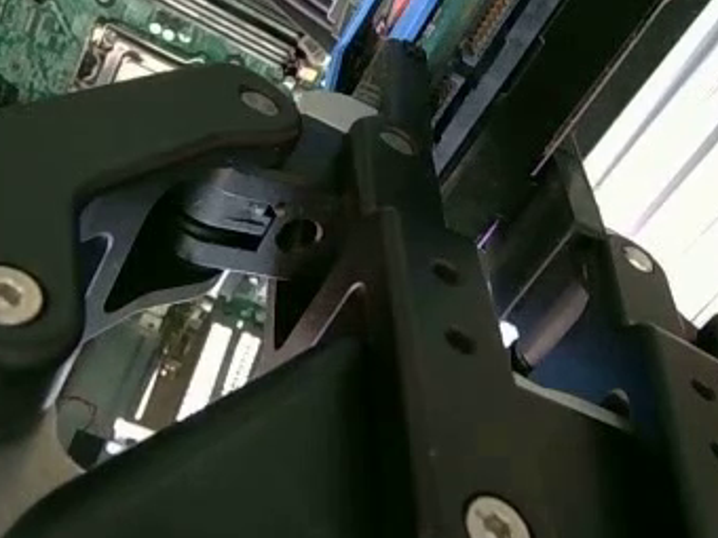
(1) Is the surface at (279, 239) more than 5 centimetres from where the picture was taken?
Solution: Yes.
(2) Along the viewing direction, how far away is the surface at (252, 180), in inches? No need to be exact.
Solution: Close to 4 inches.
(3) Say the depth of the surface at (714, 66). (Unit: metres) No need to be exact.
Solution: About 0.43 metres from the camera.
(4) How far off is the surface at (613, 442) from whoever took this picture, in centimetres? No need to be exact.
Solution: 9 centimetres or so.
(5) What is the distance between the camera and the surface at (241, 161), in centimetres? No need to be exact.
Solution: The surface at (241, 161) sits about 10 centimetres away.
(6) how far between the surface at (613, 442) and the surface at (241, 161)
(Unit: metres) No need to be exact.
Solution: Somewhere around 0.05 metres.
